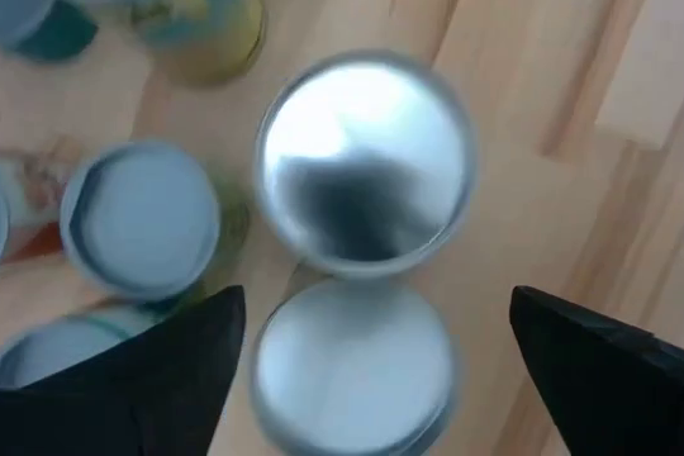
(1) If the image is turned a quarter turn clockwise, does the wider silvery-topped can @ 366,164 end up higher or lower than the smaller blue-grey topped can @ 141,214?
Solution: lower
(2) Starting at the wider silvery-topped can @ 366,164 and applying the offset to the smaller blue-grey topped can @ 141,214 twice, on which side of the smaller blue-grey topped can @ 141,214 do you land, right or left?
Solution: left
